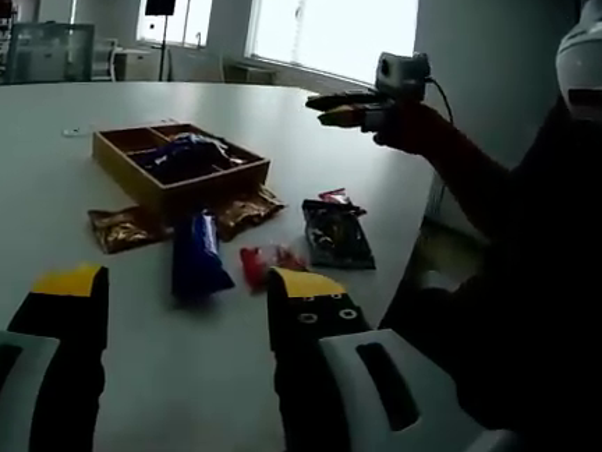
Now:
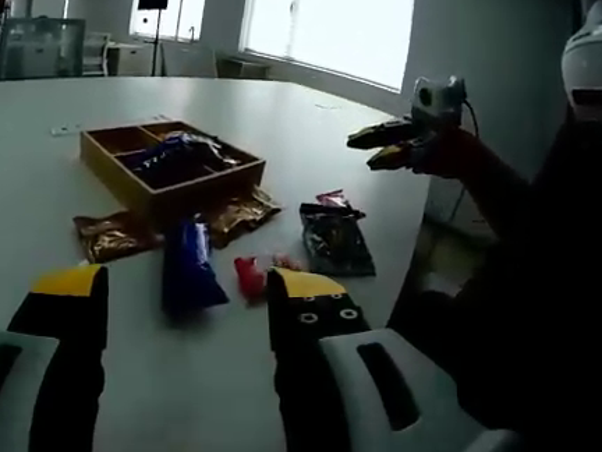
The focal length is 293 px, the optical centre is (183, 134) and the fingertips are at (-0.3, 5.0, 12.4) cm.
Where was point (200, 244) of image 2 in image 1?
[207, 233]
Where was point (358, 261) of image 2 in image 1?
[359, 255]
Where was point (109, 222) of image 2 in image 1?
[122, 215]
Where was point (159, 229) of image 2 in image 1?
[169, 223]
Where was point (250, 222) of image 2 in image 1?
[254, 217]
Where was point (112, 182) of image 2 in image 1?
[123, 179]
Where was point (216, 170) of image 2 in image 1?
[223, 169]
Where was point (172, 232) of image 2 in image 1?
[181, 225]
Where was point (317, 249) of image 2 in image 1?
[318, 242]
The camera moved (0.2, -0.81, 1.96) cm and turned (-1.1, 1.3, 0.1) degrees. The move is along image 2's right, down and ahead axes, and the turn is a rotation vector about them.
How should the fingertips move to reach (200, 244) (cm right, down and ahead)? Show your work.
Same point in image 1: (207, 233)
Lens distortion: too large to triangulate
Estimated depth ≈ 23.1 cm
Right of the camera ≈ 1.4 cm
Down from the camera ≈ 9.1 cm
Offset = (right, down, depth) − fingertips = (1.4, 9.1, 23.1) − (-0.3, 5.0, 12.4) = (1.7, 4.1, 10.7) cm
If I closed now, would that point be between the fingertips? no
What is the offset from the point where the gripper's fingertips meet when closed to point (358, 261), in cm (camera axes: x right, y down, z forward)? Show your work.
Same point in image 1: (359, 255)
Lens distortion: too large to triangulate
Estimated depth ≈ 26.3 cm
Right of the camera ≈ 19.6 cm
Down from the camera ≈ 14.2 cm
Offset = (right, down, depth) − fingertips = (19.6, 14.2, 26.3) − (-0.3, 5.0, 12.4) = (19.9, 9.2, 13.9) cm
If I closed now, would that point be between the fingertips? no
